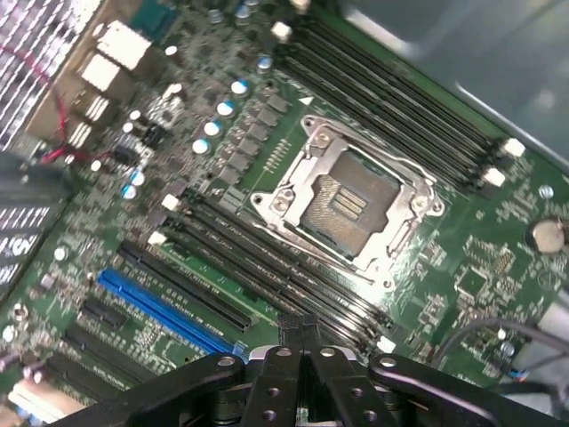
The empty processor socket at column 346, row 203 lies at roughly 21.3 cm from the camera.
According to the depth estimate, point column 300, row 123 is 21.3 cm from the camera.
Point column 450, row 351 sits 21.9 cm from the camera.
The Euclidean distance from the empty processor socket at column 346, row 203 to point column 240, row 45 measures 11.5 cm.
